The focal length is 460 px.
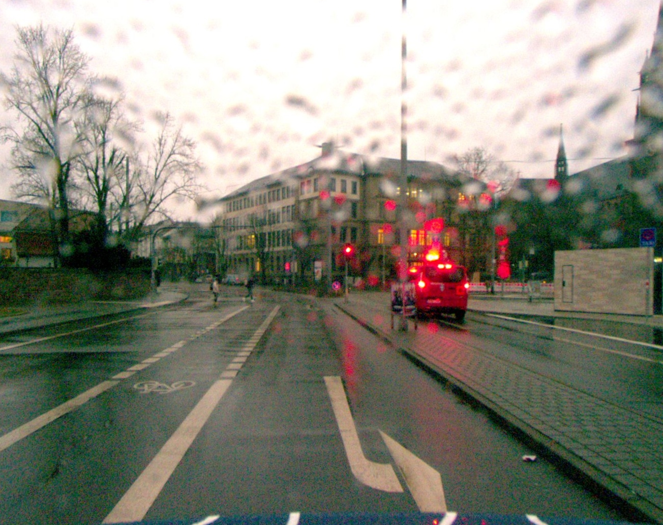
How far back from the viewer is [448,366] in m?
8.01

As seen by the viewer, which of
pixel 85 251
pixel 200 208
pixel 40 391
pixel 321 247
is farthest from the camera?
pixel 321 247

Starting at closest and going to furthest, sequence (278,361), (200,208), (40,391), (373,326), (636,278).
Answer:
(40,391) < (278,361) < (373,326) < (636,278) < (200,208)

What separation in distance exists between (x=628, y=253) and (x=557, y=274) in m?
2.91

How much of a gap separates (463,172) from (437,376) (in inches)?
2608

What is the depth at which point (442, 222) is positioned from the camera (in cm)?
7265

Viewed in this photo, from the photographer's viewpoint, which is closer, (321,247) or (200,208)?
(200,208)

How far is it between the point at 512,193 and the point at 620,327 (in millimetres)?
48624

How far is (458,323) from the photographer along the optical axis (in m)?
16.9

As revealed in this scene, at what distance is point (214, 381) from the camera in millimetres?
7573

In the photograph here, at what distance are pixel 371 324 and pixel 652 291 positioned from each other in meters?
12.1

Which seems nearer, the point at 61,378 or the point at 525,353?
the point at 61,378

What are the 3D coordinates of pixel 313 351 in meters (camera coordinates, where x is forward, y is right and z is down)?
(10.42, -0.45, 2.01)

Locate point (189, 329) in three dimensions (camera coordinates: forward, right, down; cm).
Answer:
(1531, -488, 228)

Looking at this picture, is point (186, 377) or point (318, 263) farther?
point (318, 263)

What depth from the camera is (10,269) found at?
2568 centimetres

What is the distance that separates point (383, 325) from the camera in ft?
47.8

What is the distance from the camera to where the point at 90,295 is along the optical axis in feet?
102

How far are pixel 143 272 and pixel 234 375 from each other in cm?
3384

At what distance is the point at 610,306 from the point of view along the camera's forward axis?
20.4 m

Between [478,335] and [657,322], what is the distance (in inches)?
366

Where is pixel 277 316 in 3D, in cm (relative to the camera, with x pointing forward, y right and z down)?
(1958, -241, 233)

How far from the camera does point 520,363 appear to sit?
906 cm
